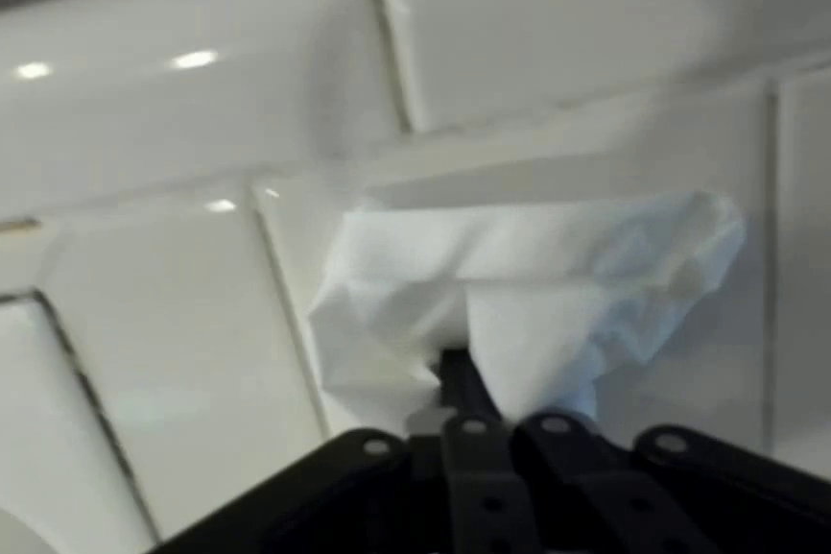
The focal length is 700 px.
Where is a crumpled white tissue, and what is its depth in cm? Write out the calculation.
Location: (550, 288)
Opposite edges: (310, 325), (694, 304)
Apparent span = sqrt((694 - 310)**2 + (325 - 304)**2) = 385 px
True span ~ 8.6 cm
Distance = focal length * true span / apparent span = 700 * 8.6 / 385 = 15.6 cm
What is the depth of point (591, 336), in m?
0.149
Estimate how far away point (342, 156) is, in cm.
15.1
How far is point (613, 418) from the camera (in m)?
0.178
